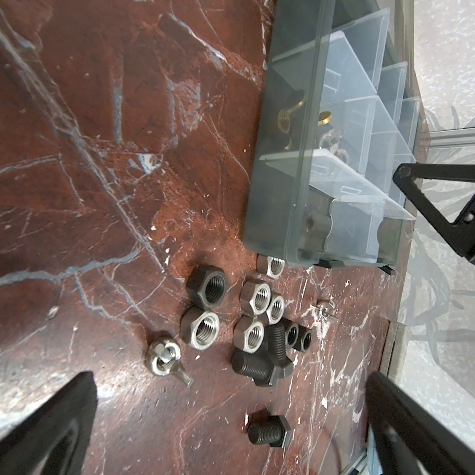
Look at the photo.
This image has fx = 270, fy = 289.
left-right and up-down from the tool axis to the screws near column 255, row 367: right by 19 millimeters, then down by 92 millimeters
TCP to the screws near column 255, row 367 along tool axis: 83 millimeters
